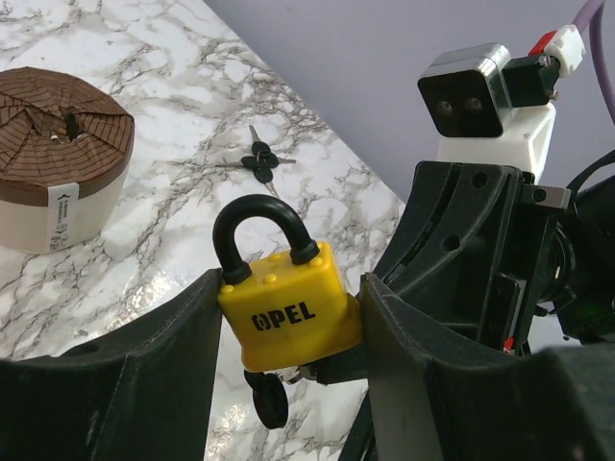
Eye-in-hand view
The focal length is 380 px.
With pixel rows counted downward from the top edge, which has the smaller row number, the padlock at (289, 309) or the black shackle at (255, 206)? the black shackle
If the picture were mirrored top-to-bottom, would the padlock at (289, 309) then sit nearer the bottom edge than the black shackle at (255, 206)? no
